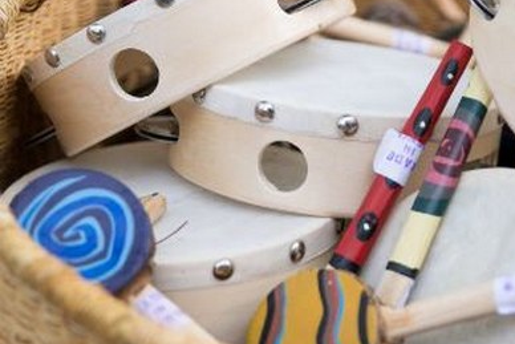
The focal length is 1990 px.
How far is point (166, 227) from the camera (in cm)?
87.1
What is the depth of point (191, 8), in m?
0.874
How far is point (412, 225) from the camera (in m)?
0.836
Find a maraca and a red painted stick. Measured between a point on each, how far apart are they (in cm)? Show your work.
Maraca: at (98, 237), depth ≈ 81.0 cm
Red painted stick: at (389, 187), depth ≈ 86.3 cm
Offset in the image plane ≈ 12.0 cm
Depth offset = 86.3 - 81.0 = 5.3 cm
Total distance = √(offset in the image plane² + depth offset²) = √(12.0² + 5.3²) = 13.1 cm
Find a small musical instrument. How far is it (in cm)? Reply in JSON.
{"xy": [189, 36], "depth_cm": 87.4}
